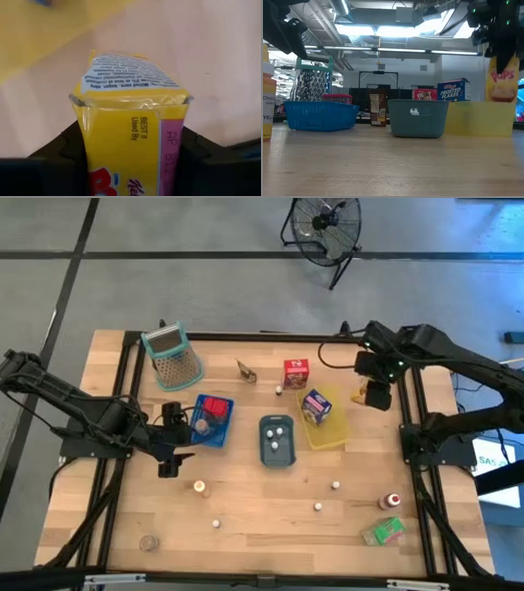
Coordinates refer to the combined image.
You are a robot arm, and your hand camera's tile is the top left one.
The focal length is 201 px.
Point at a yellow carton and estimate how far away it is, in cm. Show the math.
Location: (124, 127)
Endpoints: (78, 122), (181, 132)
Apparent span = √((181 − 78)² + (132 − 122)²) = 103 px
True span ≈ 3.4 cm
Depth = focal length × true span ÷ apparent span = 201 × 3.4 ÷ 103 = 6.6 cm
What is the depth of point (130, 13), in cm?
25.1
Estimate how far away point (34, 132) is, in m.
0.279
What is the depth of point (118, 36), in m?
0.256
